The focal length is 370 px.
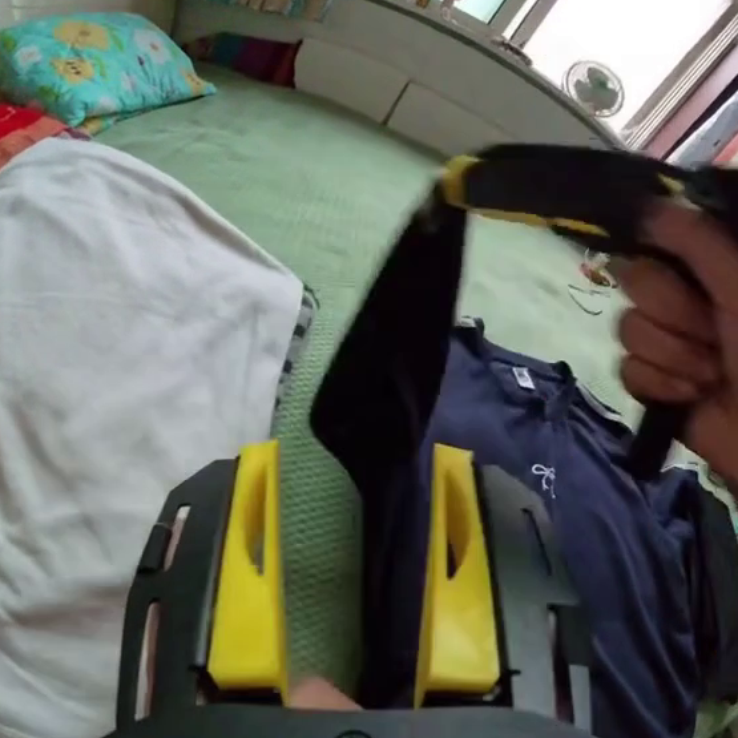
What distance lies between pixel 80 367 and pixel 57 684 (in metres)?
0.17

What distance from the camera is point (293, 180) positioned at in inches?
24.59

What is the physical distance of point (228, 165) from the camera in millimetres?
586

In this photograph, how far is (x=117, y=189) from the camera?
23.2 cm

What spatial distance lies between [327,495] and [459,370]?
0.22 metres

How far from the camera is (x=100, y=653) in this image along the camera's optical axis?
12.0 centimetres

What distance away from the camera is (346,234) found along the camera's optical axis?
54.8cm

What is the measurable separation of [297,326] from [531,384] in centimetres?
32.5

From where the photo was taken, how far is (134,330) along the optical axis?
207 millimetres

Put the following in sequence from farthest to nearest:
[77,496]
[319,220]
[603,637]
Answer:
[319,220], [603,637], [77,496]

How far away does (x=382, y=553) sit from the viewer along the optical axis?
0.808 ft

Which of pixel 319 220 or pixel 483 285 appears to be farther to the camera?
pixel 483 285

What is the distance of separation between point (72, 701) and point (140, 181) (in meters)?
0.35

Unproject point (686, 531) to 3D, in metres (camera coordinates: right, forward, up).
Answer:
(0.492, 0.410, -0.209)

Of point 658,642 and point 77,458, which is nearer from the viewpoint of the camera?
point 77,458

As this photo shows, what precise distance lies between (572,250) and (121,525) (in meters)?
1.52

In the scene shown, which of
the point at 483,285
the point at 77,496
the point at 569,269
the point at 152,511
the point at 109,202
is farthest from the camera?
the point at 569,269

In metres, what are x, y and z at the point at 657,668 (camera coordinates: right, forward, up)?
(0.368, 0.272, -0.333)

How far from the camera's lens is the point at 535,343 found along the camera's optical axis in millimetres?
602

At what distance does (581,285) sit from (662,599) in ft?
3.02

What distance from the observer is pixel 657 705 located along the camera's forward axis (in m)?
0.24

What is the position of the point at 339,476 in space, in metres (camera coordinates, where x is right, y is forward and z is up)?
(-0.024, 0.294, -0.086)

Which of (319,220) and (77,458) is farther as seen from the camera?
(319,220)
